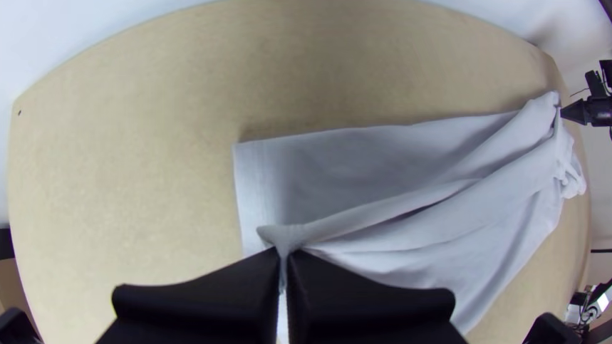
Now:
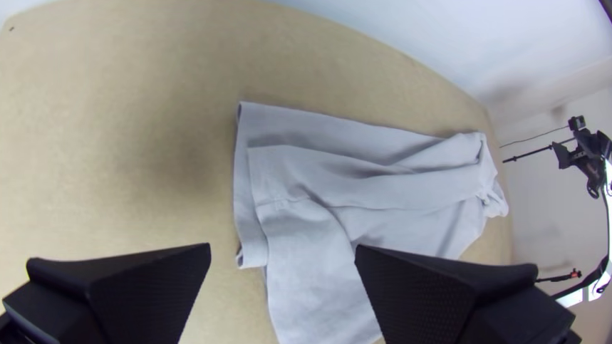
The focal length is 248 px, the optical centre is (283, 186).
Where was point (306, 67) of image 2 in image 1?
[322, 65]
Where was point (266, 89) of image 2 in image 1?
[272, 112]
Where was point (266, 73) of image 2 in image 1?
[270, 90]
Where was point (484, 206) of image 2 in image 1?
[562, 188]
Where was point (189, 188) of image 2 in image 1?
[203, 247]
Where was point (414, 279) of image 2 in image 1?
on the gripper
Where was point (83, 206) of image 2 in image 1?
[116, 271]
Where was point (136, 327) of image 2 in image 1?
on the gripper
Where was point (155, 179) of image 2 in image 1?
[170, 243]
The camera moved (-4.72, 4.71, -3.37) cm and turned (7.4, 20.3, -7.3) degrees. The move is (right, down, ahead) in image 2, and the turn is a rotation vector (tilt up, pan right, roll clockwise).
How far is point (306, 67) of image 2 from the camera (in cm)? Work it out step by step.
Same point in image 1: (322, 65)
Lens distortion: too large to triangulate
Depth by eye ~ 22.5 cm
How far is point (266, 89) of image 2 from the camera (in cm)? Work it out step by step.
Same point in image 1: (272, 112)
Lens distortion: too large to triangulate
Depth by eye ~ 19.7 cm
